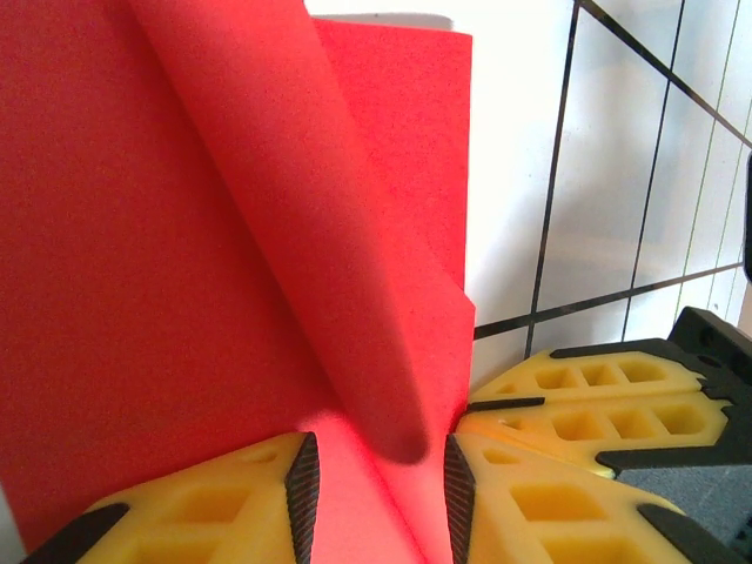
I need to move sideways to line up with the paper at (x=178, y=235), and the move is 3.1 centimeters left.
